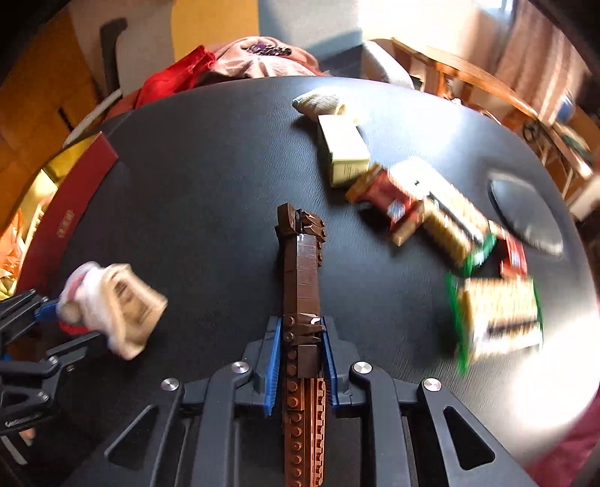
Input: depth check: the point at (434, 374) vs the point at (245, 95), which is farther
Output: It's the point at (245, 95).
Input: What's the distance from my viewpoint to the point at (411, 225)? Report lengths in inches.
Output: I'd say 6.2 inches.
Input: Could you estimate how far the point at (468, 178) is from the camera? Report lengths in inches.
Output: It's about 7.9 inches away.
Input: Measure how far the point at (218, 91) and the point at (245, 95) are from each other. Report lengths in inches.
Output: I'd say 3.0 inches.
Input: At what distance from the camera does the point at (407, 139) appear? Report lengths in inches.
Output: The point at (407, 139) sits about 8.9 inches away.
